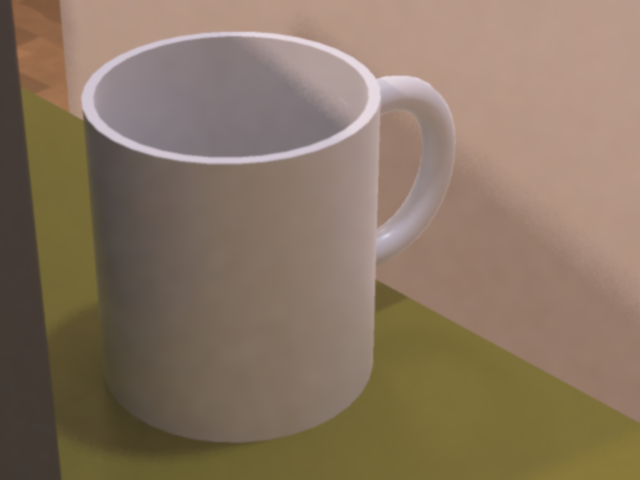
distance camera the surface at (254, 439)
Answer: 41.4cm.
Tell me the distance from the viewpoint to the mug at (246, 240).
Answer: Around 38.2cm.
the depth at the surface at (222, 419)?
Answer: Looks like 41.0cm.
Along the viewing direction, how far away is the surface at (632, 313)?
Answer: Depth: 72.0cm.
